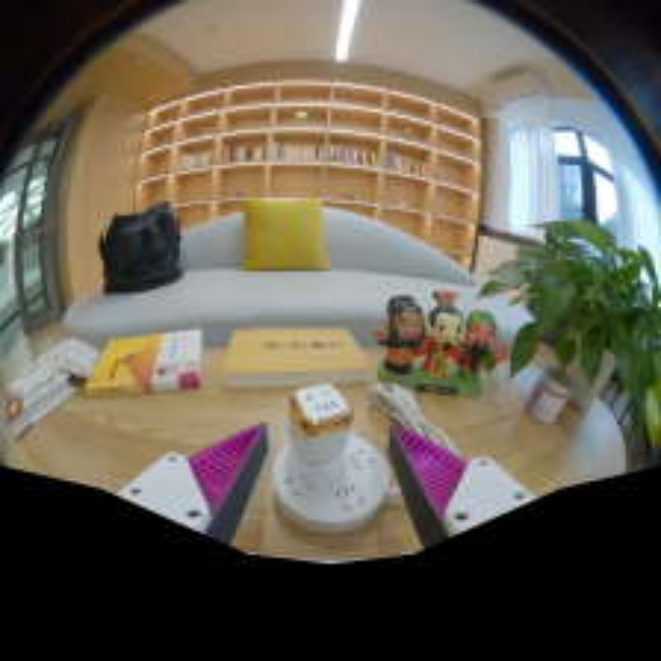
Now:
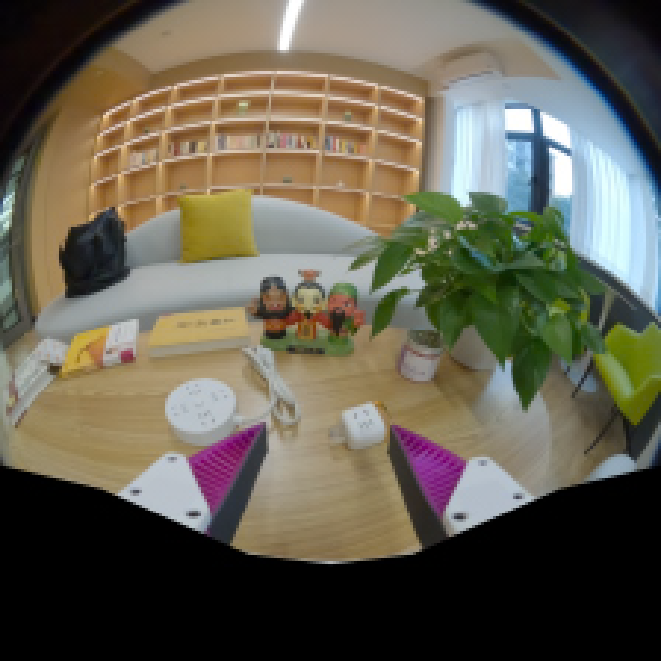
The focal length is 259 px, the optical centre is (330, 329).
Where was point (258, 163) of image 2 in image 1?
[318, 176]
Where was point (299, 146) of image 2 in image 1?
[360, 161]
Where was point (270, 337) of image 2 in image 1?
[392, 371]
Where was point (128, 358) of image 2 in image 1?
[191, 384]
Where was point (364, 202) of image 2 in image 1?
[425, 224]
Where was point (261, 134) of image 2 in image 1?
[320, 146]
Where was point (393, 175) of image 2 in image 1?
[452, 198]
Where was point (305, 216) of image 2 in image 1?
[379, 233]
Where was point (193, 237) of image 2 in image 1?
[258, 244]
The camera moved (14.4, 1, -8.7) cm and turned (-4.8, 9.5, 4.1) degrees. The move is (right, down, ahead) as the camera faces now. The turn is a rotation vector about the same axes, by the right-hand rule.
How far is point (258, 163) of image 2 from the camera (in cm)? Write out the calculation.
Match in image 1: (318, 176)
Lens distortion: too large to triangulate
Depth by eye: about 219.3 cm
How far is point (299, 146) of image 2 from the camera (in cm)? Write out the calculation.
Match in image 1: (360, 161)
Lens distortion: too large to triangulate
Depth by eye: about 218.3 cm
